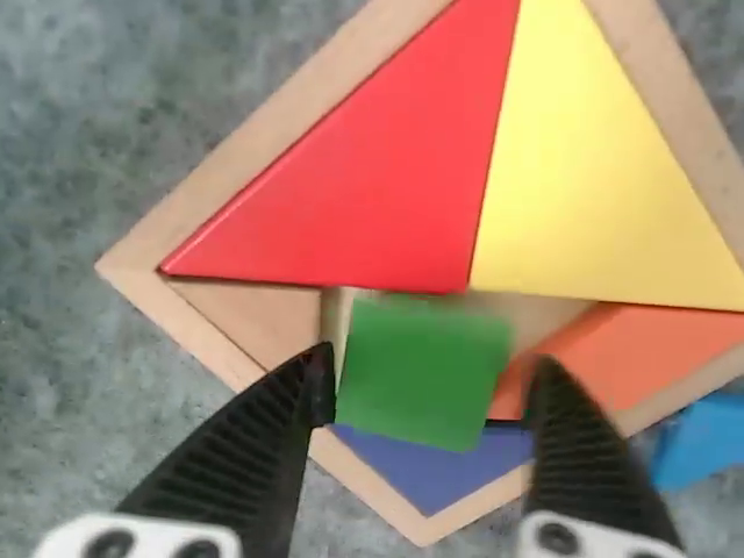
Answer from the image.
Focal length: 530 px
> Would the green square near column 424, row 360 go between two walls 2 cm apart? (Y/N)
N.
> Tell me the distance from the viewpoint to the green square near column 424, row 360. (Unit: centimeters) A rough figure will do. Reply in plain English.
The camera sees the green square near column 424, row 360 at a depth of 12 cm.
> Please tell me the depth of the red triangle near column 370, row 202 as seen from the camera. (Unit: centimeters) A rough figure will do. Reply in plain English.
The camera is separated from the red triangle near column 370, row 202 by 11 cm.
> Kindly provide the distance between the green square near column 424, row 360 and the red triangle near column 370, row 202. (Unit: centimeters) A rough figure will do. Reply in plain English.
The direct distance between the green square near column 424, row 360 and the red triangle near column 370, row 202 works out to 4 cm.
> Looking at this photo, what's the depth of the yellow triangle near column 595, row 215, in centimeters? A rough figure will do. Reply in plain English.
Along the camera's viewing axis, the yellow triangle near column 595, row 215 is 11 cm out.
